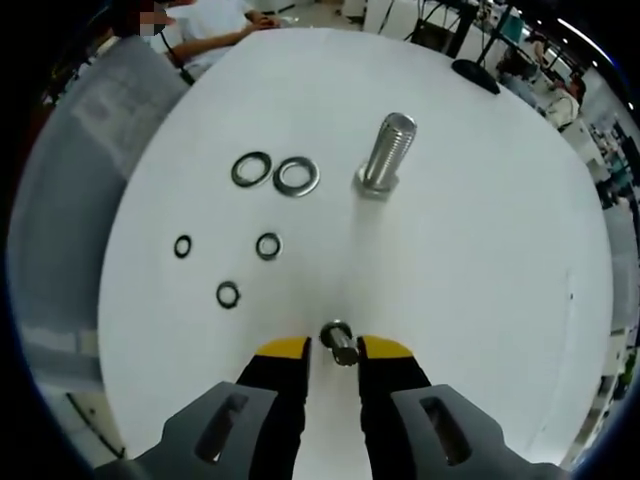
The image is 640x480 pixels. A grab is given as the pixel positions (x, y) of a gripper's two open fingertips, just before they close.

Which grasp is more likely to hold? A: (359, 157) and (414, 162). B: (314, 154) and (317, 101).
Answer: A

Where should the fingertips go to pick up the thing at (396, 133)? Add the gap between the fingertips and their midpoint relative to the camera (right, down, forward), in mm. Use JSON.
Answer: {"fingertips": [[349, 126], [427, 192]], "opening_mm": 67, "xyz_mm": [37, -55, 119]}

